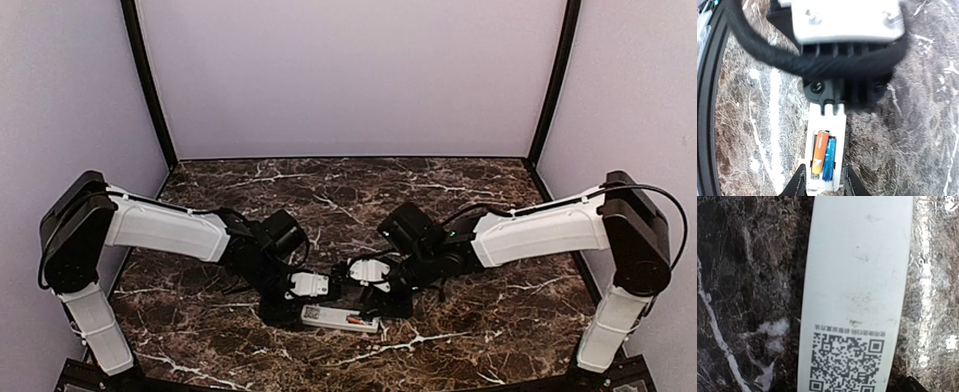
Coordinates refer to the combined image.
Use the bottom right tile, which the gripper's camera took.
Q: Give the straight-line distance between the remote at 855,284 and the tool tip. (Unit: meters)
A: 0.057
